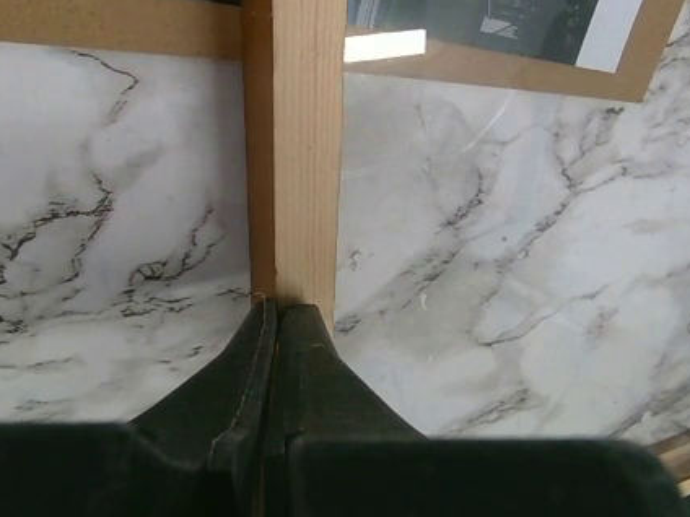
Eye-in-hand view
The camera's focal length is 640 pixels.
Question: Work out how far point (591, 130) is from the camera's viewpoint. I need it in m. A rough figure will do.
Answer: about 0.19 meters

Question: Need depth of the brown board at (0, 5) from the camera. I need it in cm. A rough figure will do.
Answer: about 11 centimeters

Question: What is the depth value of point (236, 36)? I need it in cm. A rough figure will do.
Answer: about 13 centimeters

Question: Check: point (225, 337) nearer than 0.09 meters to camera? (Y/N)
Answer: N

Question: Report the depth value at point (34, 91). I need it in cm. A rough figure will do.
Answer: about 12 centimeters

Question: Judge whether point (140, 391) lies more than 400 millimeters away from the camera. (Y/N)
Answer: N

